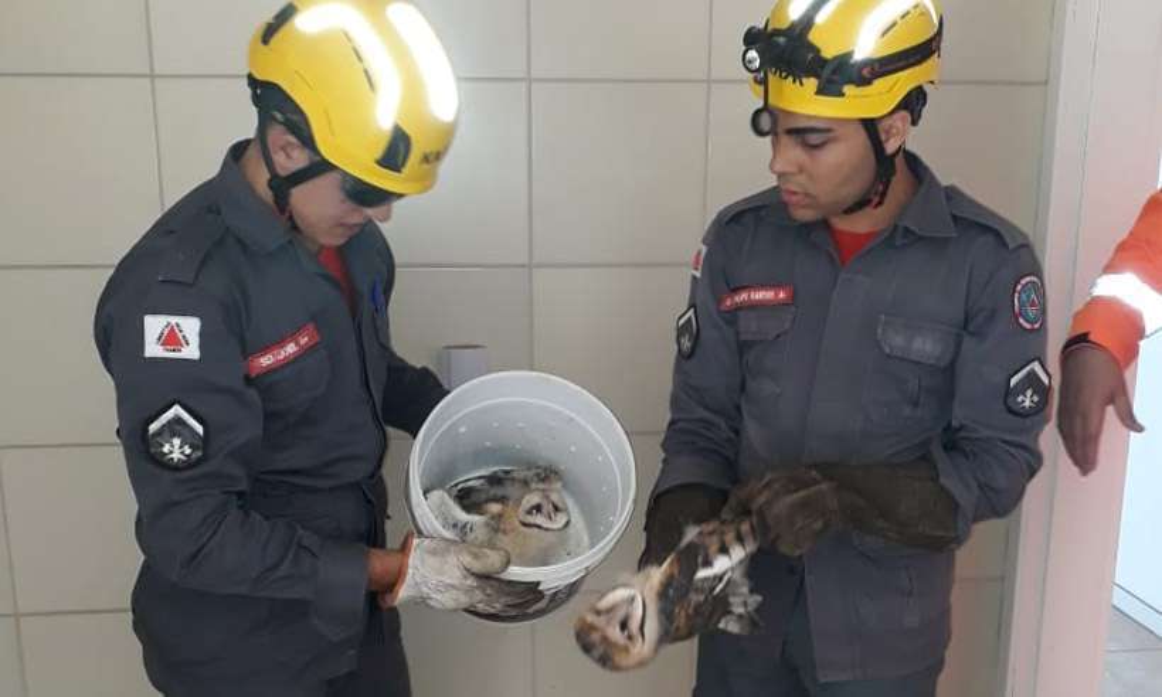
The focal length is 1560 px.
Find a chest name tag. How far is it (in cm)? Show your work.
Location: (282, 352)
Edges: (247, 373), (318, 330)
Size in the image = √((318 − 247)² + (373 − 330)²) = 83 px
Actual size ≈ 10.0 cm
Depth = focal length × actual size ÷ size in the image = 1560 × 10.0 ÷ 83 = 188.0 cm
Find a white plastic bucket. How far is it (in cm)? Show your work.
Location: (529, 439)
Edges: (441, 403), (625, 527)
Size in the image = √((625 − 441)² + (527 − 403)²) = 222 px
Actual size ≈ 29.7 cm
Depth = focal length × actual size ÷ size in the image = 1560 × 29.7 ÷ 222 = 208.7 cm
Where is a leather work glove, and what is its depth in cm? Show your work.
Location: (850, 506)
Edges: (729, 506), (955, 506)
Size in the image = 955 − 729 = 226 px
Actual size ≈ 27.0 cm
Depth = focal length × actual size ÷ size in the image = 1560 × 27.0 ÷ 226 = 186.4 cm
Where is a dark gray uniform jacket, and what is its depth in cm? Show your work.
Location: (252, 435)
Edges: (244, 142), (261, 673)
Size in the image = √((261 − 244)² + (673 − 142)²) = 531 px
Actual size ≈ 63.7 cm
Depth = focal length × actual size ÷ size in the image = 1560 × 63.7 ÷ 531 = 187.1 cm
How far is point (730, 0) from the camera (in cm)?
241.8
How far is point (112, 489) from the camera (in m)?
2.504
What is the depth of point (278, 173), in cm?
184.1
